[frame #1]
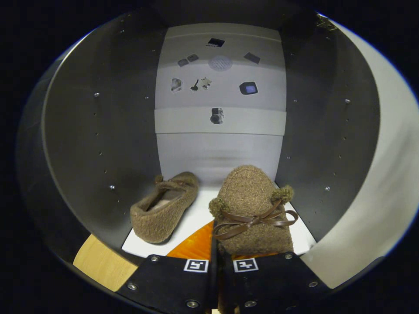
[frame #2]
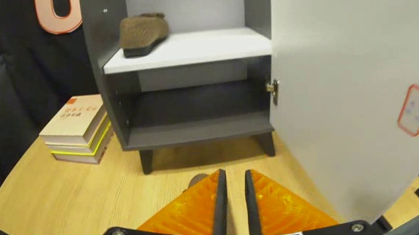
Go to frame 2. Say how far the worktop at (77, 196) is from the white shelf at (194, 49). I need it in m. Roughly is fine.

0.50

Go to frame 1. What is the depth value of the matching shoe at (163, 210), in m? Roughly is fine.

0.19

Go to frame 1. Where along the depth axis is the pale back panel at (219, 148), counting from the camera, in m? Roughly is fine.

0.37

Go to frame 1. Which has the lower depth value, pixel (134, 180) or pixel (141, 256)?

pixel (141, 256)

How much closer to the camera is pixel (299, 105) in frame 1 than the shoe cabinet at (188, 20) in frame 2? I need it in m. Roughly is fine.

0.37

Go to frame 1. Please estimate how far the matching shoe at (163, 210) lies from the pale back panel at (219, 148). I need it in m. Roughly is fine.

0.23

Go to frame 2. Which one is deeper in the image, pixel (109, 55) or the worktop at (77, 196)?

worktop at (77, 196)

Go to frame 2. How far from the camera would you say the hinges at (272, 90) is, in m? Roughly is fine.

0.46

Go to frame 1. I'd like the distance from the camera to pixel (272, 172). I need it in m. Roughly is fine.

0.39

